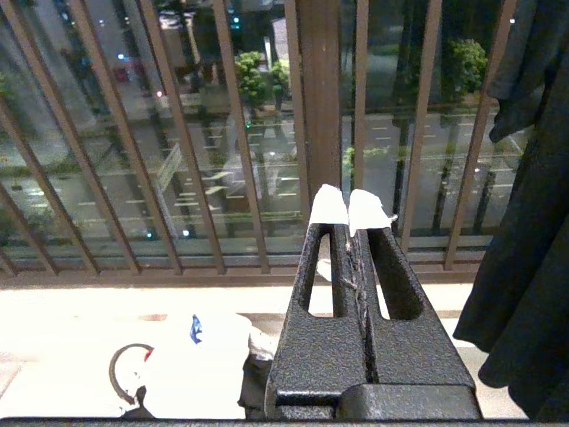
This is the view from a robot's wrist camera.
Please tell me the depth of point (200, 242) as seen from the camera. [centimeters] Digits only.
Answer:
106.7
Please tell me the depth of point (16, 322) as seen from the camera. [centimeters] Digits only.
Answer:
115.7
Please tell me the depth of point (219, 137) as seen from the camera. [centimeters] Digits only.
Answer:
84.0
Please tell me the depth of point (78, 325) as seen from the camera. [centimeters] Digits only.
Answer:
123.2
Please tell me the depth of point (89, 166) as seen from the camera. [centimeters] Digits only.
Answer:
91.1
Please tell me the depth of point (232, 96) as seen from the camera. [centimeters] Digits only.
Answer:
77.2
